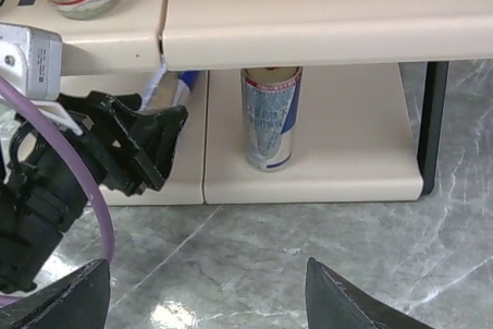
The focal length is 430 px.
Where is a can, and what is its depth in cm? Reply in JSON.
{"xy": [269, 88], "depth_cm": 35.2}
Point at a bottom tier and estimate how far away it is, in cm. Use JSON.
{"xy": [354, 153], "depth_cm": 46.4}
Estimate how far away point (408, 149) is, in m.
0.46
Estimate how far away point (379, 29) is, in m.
0.27
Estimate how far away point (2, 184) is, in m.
0.27
